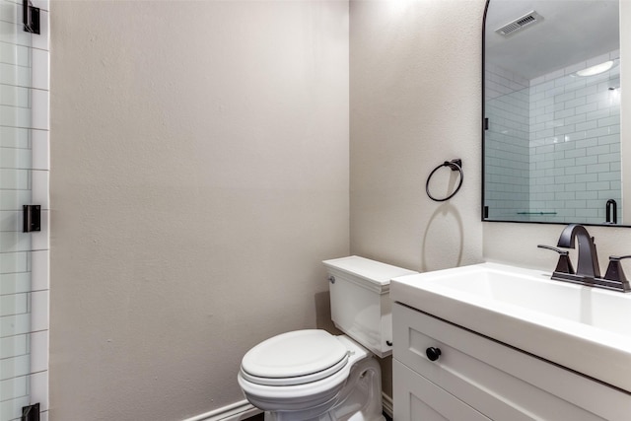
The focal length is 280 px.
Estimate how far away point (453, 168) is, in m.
1.15
